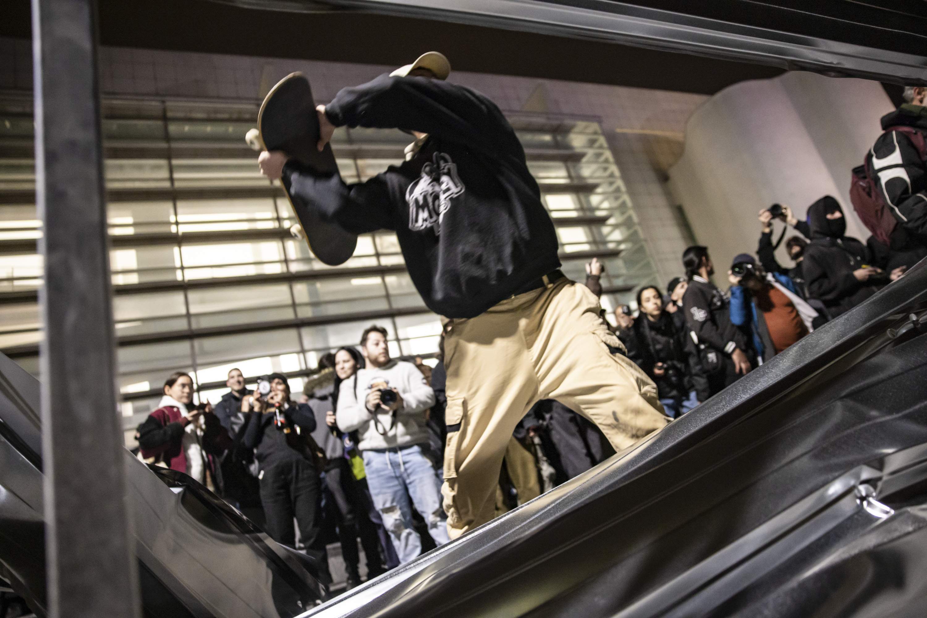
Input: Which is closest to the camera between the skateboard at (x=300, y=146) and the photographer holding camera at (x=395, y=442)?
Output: The skateboard is nearer the lens.
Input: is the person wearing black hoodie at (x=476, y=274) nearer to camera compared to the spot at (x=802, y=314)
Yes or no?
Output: Yes.
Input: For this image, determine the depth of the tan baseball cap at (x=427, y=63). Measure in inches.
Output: Its depth is about 105.6 inches.
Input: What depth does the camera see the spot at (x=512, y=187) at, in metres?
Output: The spot at (x=512, y=187) sits about 2.729 metres away.
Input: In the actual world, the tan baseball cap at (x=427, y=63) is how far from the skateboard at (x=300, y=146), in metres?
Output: Straight line: 0.581 metres.
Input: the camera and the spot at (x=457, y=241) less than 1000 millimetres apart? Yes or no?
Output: No.
